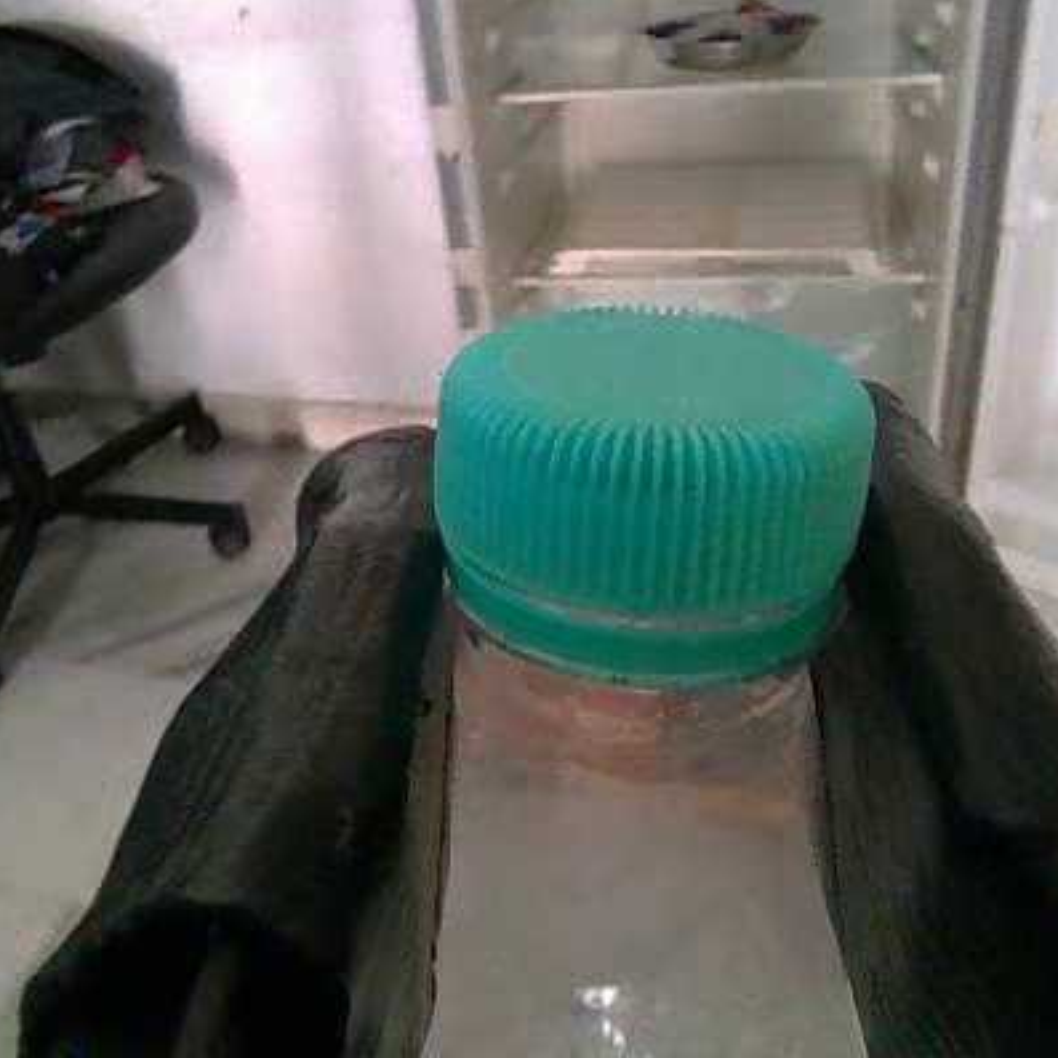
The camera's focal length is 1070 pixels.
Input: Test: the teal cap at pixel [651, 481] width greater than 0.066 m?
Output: no
